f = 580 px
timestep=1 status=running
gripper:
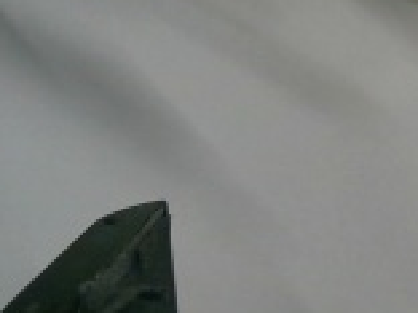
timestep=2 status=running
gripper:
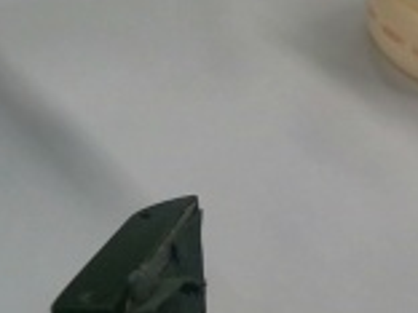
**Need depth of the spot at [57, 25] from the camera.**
0.302 metres

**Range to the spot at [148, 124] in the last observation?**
0.248 metres

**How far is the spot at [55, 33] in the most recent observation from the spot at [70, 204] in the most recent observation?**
0.107 metres

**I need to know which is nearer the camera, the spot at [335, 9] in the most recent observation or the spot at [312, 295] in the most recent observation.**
the spot at [312, 295] in the most recent observation

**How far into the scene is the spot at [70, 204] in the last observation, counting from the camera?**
0.223 metres

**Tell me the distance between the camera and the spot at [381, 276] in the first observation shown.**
0.165 metres

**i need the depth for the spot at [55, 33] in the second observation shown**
0.297 metres

